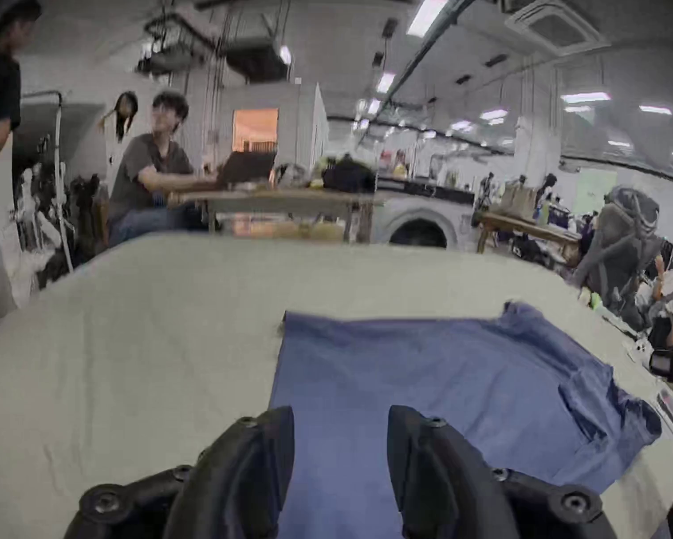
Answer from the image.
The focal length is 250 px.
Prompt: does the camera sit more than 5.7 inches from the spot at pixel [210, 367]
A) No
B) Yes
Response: B

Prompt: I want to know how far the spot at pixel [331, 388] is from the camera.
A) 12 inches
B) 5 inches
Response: A

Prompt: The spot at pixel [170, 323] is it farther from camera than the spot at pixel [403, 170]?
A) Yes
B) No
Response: B

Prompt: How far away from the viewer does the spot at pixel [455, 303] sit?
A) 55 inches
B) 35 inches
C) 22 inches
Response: C

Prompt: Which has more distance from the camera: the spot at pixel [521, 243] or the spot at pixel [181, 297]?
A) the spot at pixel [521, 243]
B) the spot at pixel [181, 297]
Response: A

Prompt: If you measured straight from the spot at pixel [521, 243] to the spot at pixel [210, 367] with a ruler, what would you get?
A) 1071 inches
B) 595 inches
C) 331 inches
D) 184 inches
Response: D

